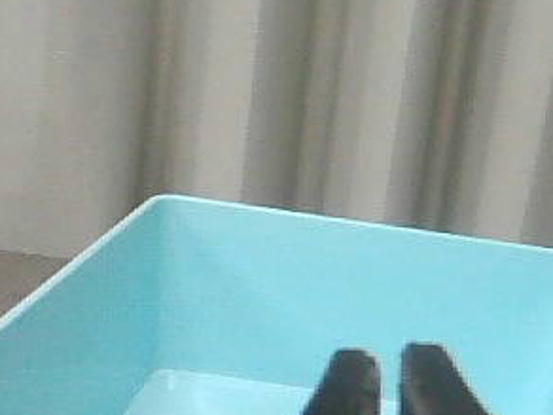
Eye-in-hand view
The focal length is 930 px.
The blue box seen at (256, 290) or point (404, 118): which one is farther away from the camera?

point (404, 118)

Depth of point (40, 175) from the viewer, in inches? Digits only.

26.8

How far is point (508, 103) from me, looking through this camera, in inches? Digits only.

25.8

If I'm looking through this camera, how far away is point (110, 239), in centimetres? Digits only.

42.7

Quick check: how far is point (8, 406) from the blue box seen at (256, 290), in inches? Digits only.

7.6

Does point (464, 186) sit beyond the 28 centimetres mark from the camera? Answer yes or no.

yes

